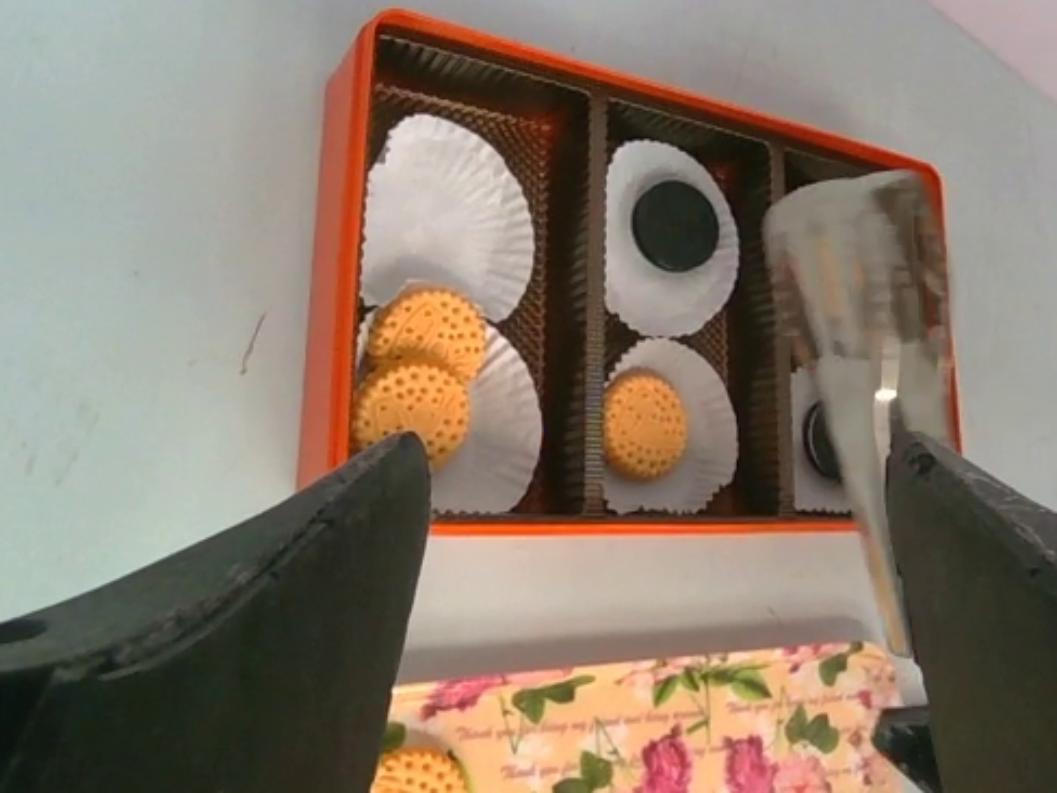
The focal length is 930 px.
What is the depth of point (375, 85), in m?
0.399
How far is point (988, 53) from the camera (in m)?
0.657
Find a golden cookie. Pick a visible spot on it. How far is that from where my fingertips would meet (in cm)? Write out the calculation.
Where the fingertips would meet: at (655, 452), depth ≈ 14.9 cm
Golden cookie: at (644, 412), depth ≈ 43.8 cm
Forward = object depth - fingertip depth = 43.8 - 14.9 = 28.9 cm
Right of the fingertips ≈ -0.8 cm
Down from the fingertips ≈ 1.6 cm
Straight-line distance = √(forward² + right² + down²) = √(28.9² + (-0.8)² + 1.6²) = 29.0 cm
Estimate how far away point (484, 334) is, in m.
0.394
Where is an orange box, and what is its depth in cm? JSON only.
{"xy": [555, 109], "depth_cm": 43.0}
